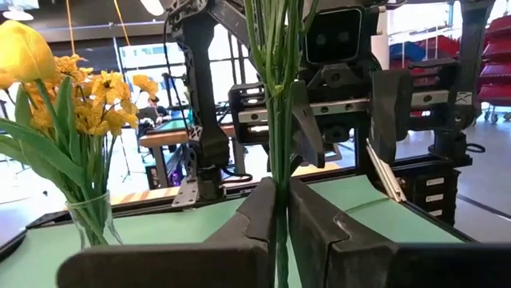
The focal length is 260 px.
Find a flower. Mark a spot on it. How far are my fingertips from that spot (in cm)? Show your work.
Where the fingertips would meet: pixel (282, 191), depth ≈ 11.0 cm
Flower: pixel (27, 61), depth ≈ 20.1 cm
Ahead = object depth − fingertip depth = 20.1 − 11.0 = 9.1 cm
Right of the fingertips ≈ -19.2 cm
Down from the fingertips ≈ -8.6 cm
Distance = √(ahead² + right² + down²) = √(9.1² + (-19.2)² + (-8.6)²) = 22.9 cm
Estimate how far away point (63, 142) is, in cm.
24.0
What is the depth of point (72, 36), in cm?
370.9
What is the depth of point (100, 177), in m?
0.284
